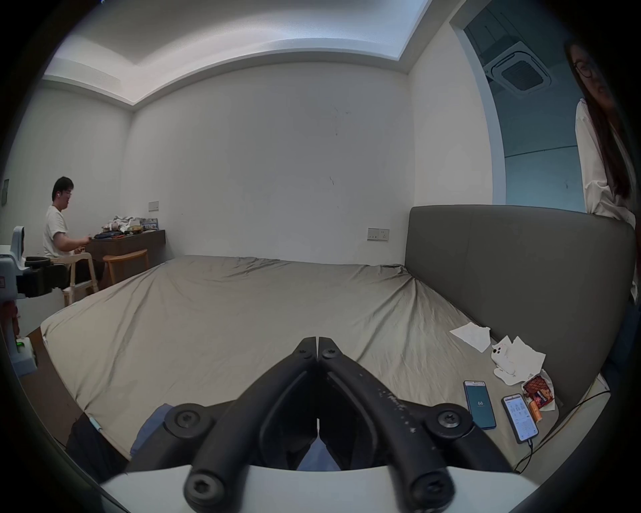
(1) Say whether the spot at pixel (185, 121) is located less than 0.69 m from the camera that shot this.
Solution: Nope
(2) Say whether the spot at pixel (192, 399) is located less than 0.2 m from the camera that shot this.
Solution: Nope
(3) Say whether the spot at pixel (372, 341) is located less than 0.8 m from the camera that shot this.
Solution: Yep
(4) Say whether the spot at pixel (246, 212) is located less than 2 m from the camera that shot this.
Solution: Yep
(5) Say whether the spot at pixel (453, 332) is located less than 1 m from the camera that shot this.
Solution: Yep
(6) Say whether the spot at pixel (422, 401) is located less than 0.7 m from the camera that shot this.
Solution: Yep
